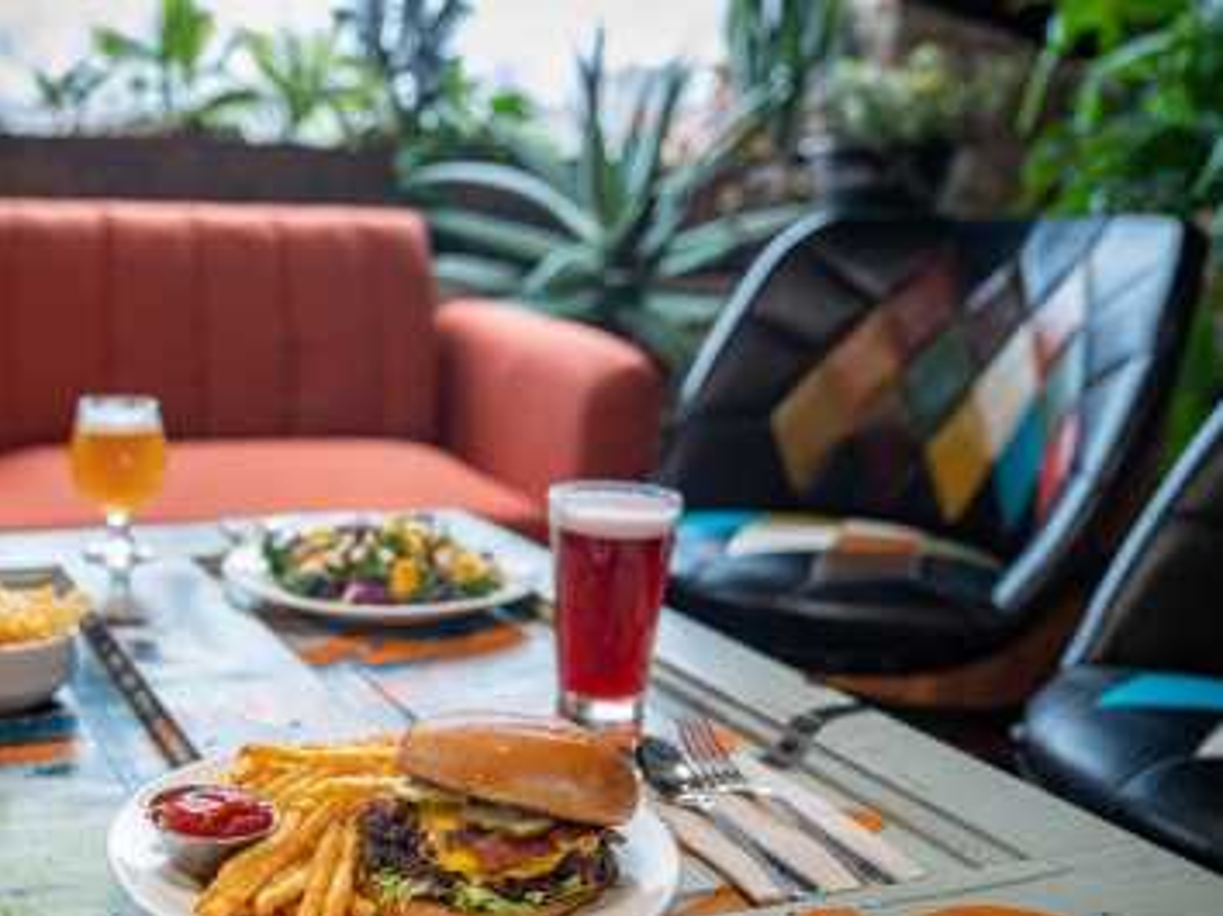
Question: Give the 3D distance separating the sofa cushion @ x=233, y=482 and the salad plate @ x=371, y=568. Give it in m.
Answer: 0.860 meters

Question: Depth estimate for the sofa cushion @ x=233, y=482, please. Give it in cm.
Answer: 248.7 centimeters

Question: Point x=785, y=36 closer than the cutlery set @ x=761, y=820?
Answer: No

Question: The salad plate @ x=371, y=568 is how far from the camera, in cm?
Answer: 164.7 centimeters

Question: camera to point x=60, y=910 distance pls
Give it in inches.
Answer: 46.7 inches

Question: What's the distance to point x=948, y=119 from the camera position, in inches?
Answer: 134.4 inches

